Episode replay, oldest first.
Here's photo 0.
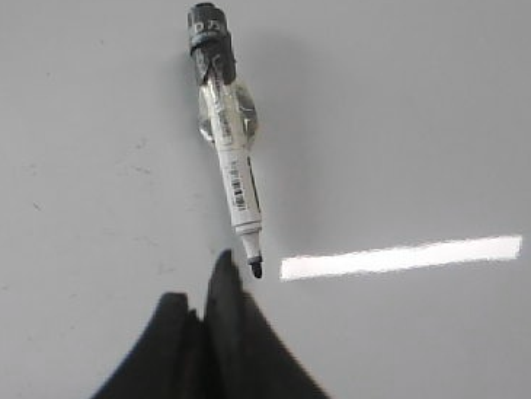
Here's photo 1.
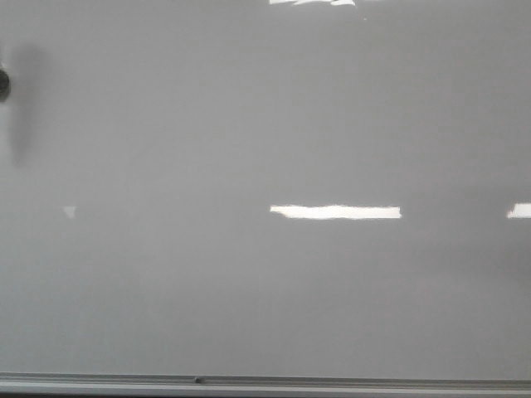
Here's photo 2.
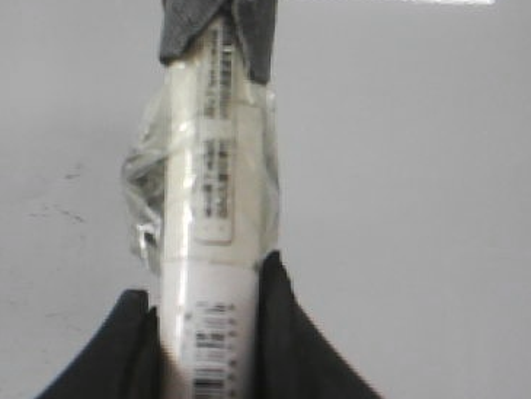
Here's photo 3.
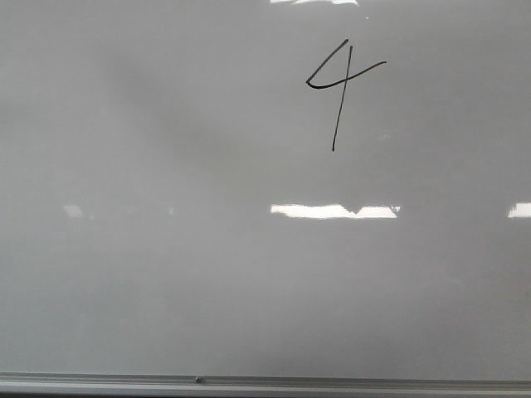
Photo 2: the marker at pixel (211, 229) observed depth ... 10.6 centimetres
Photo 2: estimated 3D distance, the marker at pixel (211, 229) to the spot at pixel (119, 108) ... 12.2 centimetres
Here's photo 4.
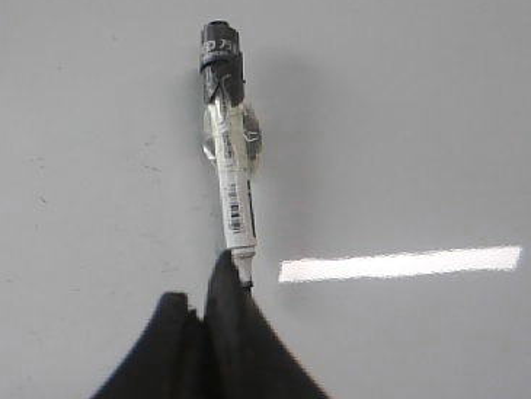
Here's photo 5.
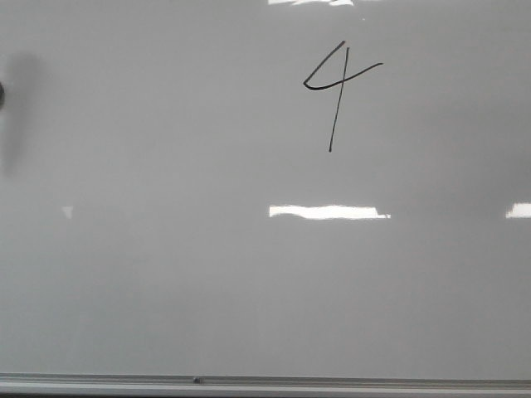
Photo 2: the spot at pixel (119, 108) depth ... 21.8 centimetres
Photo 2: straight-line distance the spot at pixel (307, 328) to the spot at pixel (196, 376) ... 1.8 centimetres
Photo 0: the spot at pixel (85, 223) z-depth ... 35.4 centimetres
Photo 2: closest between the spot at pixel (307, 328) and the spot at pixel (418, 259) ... The spot at pixel (307, 328)
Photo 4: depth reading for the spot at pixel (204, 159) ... 36.7 centimetres
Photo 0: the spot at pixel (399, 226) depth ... 36.4 centimetres
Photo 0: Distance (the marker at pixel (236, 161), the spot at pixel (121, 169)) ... 6.3 centimetres
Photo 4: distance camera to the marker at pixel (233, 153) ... 34.3 centimetres
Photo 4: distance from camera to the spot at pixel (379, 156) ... 37.3 centimetres
